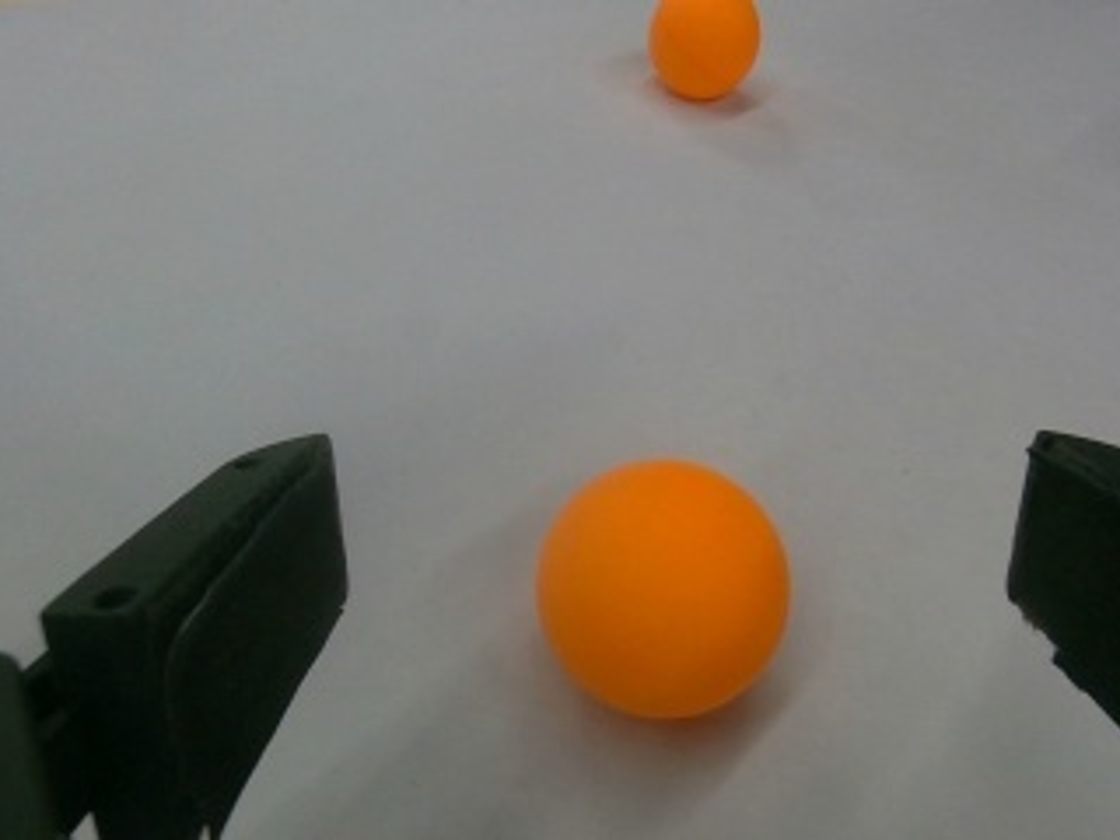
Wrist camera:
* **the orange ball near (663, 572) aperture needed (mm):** 38
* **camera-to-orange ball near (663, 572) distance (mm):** 107
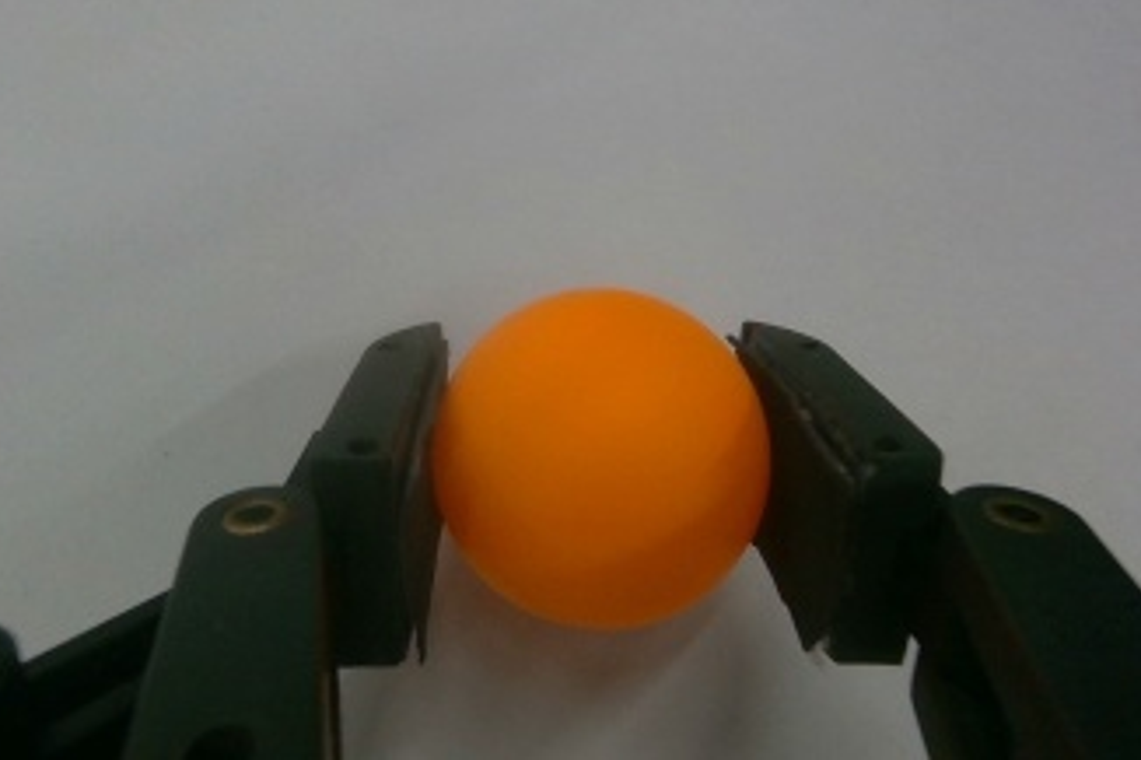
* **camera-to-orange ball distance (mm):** 66
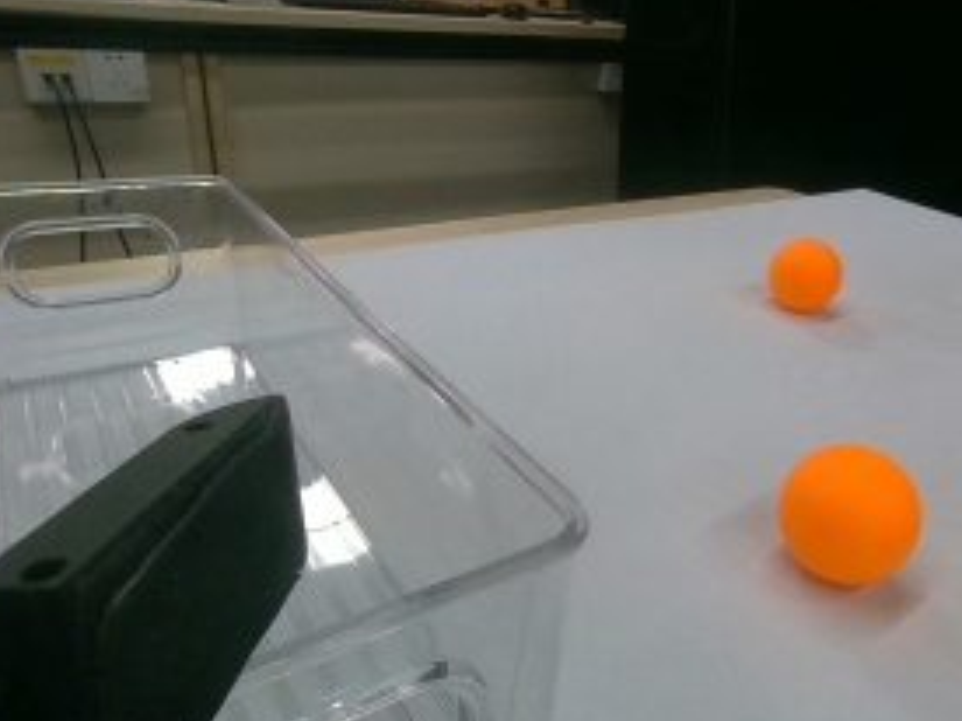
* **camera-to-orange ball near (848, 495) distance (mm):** 207
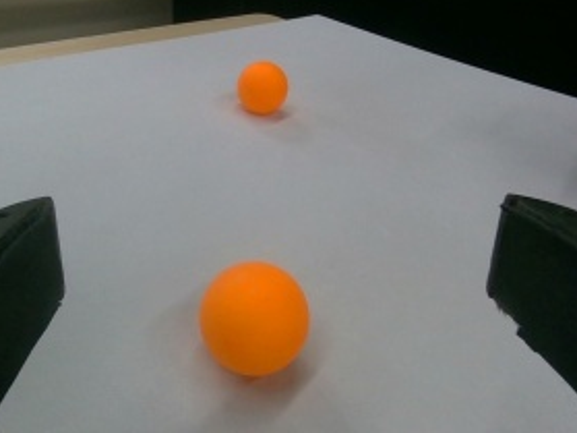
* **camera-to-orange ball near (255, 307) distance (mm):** 150
